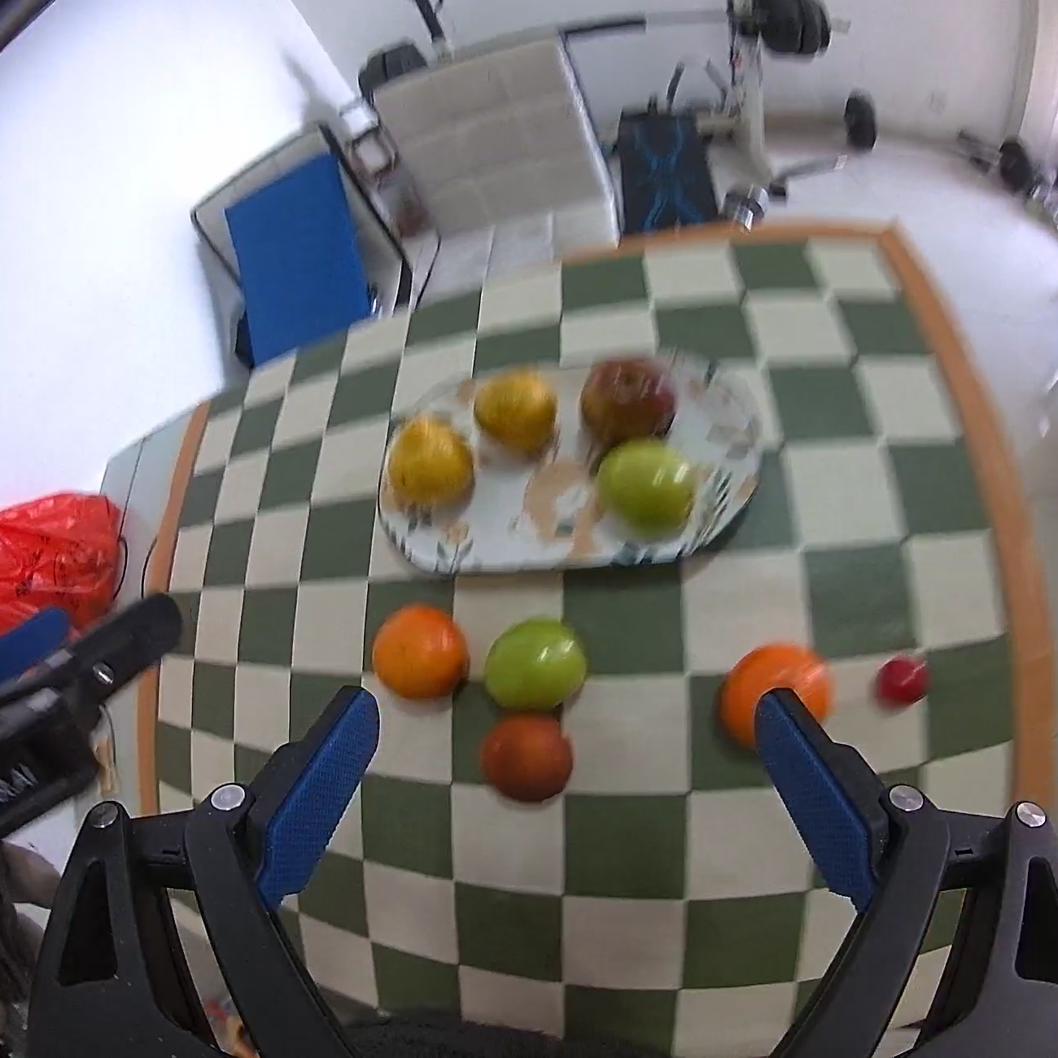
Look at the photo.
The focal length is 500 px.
Does the red apple at x=629, y=398 surpass 4 centimetres in width? (Y/N)
=> Y.
I'm curious how wide the green apple at x=534, y=666 is. Use cm. A rough figure will do. Say it as you would aloud.
=> Six centimetres.
